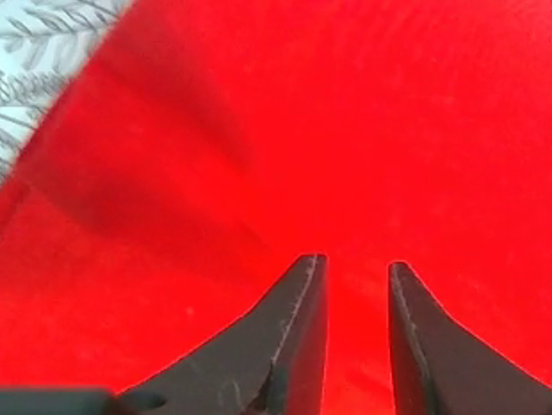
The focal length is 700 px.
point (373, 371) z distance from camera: 21.9 cm
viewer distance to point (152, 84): 17.3 cm
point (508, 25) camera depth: 17.3 cm
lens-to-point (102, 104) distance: 17.4 cm
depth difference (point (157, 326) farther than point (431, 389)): 12.3 cm
